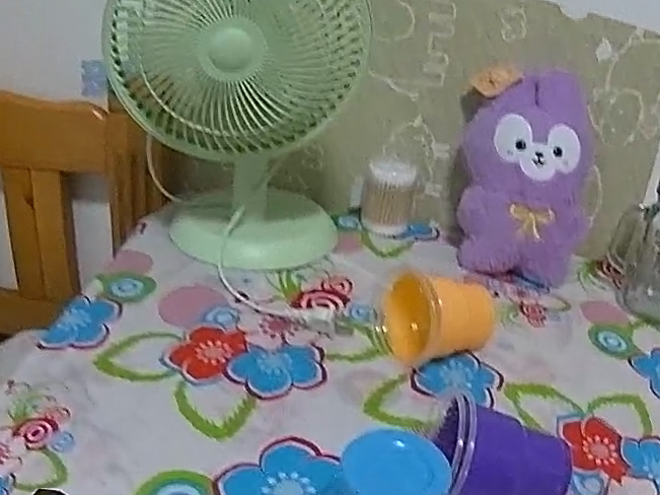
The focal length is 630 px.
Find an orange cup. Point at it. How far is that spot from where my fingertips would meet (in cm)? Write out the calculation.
Where the fingertips would meet: pixel (327, 481), depth ≈ 13.1 cm
Orange cup: pixel (438, 314), depth ≈ 44.6 cm
Forward = object depth - fingertip depth = 44.6 - 13.1 = 31.5 cm
Right of the fingertips ≈ 7.9 cm
Down from the fingertips ≈ -3.7 cm
Total distance = √(forward² + right² + down²) = √(31.5² + 7.9² + (-3.7)²) = 32.7 cm
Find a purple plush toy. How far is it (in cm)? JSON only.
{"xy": [527, 175], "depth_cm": 58.7}
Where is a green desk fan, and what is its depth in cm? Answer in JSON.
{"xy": [238, 89], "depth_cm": 46.1}
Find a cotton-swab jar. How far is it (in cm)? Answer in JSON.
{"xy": [387, 196], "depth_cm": 66.8}
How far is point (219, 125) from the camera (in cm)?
48.3
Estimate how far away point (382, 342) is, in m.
0.511
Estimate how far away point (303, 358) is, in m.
0.480
